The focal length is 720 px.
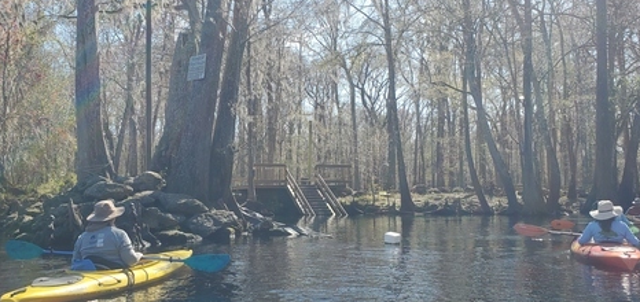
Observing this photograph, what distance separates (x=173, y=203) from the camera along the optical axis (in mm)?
18927

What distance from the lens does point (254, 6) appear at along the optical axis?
70.5ft

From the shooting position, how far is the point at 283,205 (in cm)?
3077

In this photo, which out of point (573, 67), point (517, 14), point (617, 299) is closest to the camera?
point (617, 299)

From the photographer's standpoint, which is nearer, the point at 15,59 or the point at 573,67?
the point at 15,59

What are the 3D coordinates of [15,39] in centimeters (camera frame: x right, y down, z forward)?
(-925, -340, 2135)

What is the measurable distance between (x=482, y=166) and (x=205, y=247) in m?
37.1

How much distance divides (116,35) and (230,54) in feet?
45.5

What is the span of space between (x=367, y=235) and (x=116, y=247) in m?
10.9

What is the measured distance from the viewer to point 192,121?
826 inches

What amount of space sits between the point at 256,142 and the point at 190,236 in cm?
1456

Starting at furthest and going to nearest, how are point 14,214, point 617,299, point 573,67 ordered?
point 573,67 → point 14,214 → point 617,299

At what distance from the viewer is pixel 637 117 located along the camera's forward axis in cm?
3236

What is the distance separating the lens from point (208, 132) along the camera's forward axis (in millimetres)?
21204

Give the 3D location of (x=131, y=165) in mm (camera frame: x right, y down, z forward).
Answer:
(-9892, 758, 37107)

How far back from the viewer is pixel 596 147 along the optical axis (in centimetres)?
2637

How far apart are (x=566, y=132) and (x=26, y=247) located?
106 feet

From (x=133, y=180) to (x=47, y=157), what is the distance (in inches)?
374

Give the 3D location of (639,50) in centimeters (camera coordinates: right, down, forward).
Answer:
(1366, -433, 3134)

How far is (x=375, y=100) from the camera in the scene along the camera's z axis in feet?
157

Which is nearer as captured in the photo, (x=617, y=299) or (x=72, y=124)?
(x=617, y=299)

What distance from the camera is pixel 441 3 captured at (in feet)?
94.8

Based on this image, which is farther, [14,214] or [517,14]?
[517,14]
